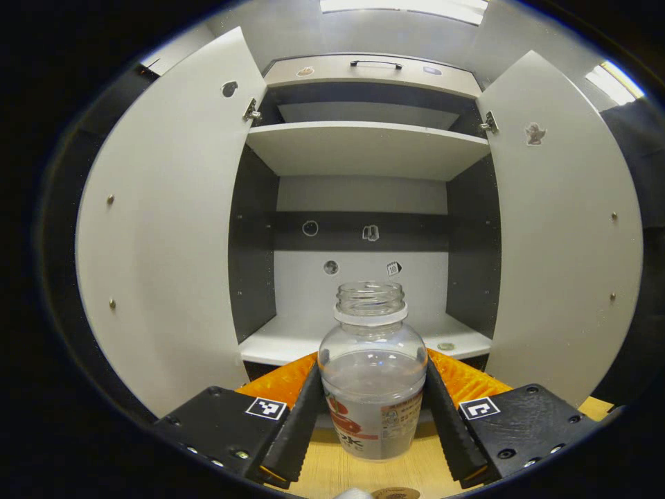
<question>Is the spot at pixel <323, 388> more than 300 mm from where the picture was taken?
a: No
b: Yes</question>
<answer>a</answer>
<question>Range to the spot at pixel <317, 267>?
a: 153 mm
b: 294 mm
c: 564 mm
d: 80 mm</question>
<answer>c</answer>
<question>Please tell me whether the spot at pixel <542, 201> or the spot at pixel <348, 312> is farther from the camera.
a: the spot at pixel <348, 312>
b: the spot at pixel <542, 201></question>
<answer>b</answer>
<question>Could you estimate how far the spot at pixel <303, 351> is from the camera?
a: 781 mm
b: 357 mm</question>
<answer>b</answer>
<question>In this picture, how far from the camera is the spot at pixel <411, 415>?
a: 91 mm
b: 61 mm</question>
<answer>a</answer>
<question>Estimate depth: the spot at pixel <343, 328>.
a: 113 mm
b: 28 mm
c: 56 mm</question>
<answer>a</answer>
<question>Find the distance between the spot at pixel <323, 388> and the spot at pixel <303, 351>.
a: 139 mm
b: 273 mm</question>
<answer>b</answer>
